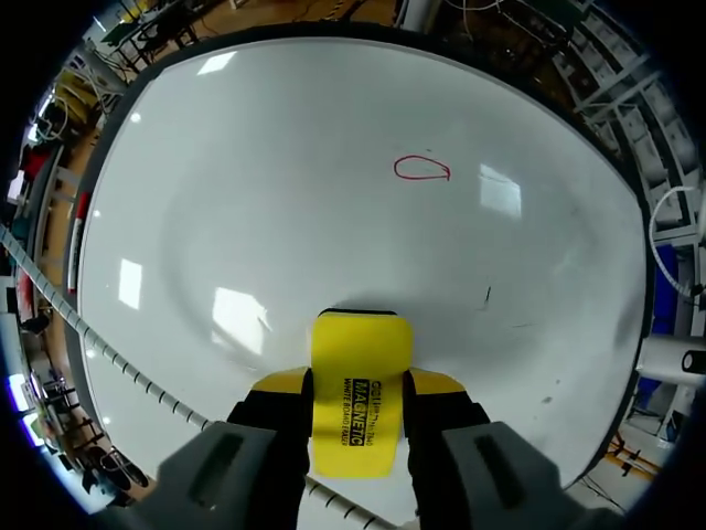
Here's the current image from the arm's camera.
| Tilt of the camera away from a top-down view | 4° |
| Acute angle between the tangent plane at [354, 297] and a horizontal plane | 0° |
